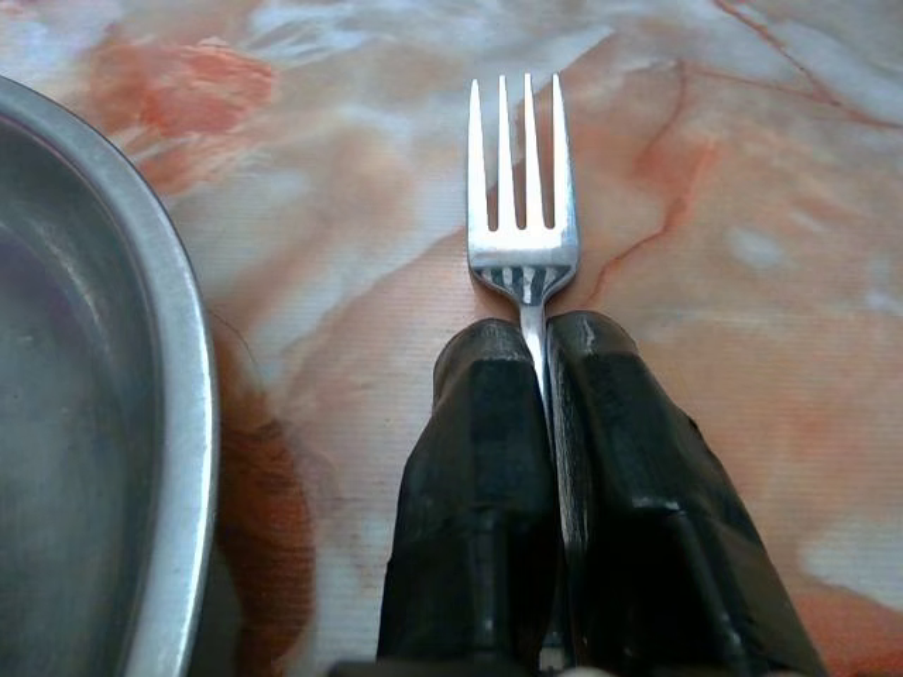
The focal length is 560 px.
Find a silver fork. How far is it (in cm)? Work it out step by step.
Position in the image: (528, 261)
Edge pixels: (467, 242), (579, 242)
Size in pixels = 579 - 467 = 112 px
True size ~ 2.5 cm
Distance = focal length * true size / size in pixels = 560 * 2.5 / 112 = 12.5 cm
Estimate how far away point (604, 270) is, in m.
0.123
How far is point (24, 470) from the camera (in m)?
0.092
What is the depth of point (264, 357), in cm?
10.9
